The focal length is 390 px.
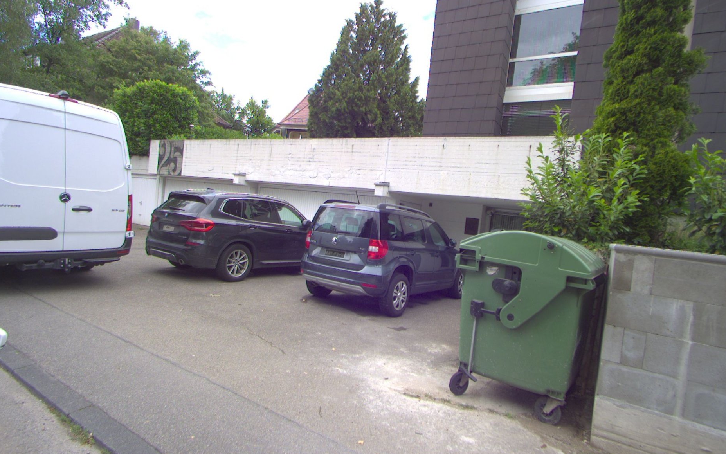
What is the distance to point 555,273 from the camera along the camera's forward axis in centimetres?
283

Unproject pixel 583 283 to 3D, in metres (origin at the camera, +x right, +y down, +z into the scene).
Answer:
(1.61, 0.39, 2.78)

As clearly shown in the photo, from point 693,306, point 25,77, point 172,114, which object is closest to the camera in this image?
point 693,306

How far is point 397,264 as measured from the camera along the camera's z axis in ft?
18.6

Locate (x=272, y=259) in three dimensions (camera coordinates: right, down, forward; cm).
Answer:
(-186, 64, 801)

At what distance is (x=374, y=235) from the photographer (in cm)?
564

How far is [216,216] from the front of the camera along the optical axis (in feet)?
22.9

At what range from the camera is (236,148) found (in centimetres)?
1306

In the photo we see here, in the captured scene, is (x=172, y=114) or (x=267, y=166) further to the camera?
(x=172, y=114)

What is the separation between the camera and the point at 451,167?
9.02m

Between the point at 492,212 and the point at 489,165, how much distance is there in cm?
299

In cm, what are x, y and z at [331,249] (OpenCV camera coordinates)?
(-50, 34, 605)

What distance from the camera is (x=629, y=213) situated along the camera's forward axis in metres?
3.89

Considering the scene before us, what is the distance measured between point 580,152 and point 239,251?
5.76 meters

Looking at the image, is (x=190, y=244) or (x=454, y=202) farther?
(x=454, y=202)

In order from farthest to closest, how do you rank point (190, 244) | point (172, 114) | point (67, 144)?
1. point (172, 114)
2. point (190, 244)
3. point (67, 144)

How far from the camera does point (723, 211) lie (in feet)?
11.6

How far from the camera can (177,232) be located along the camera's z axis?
6.76 metres

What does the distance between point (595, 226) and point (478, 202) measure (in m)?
5.24

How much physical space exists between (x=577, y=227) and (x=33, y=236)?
669 centimetres

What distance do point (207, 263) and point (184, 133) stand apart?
11.6m

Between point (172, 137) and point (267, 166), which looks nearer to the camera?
point (267, 166)

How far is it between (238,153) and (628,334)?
1234 centimetres
